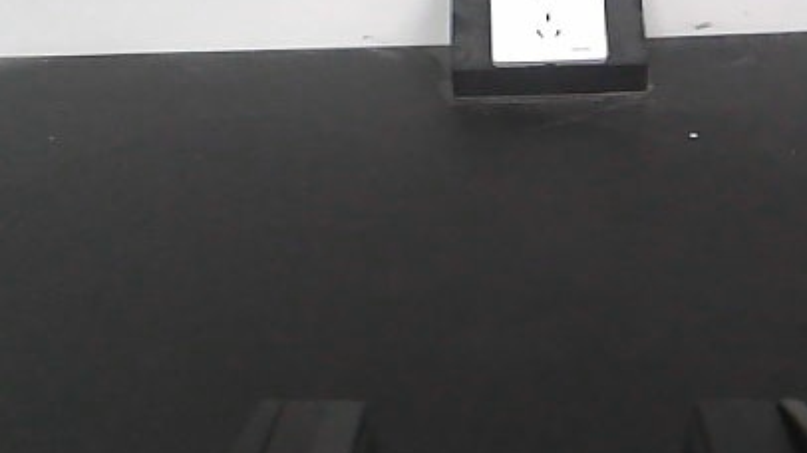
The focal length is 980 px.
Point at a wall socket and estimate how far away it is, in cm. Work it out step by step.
Location: (545, 4)
Edges: (492, 15), (605, 11)
Size in pixels = √((605 − 492)² + (15 − 11)²) = 113 px
Physical size ≈ 8.5 cm
Distance from the camera = focal length × physical size ÷ size in pixels = 980 × 8.5 ÷ 113 = 73.7 cm
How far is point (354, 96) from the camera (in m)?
0.740
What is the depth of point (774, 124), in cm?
69.5
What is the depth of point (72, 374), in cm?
50.9
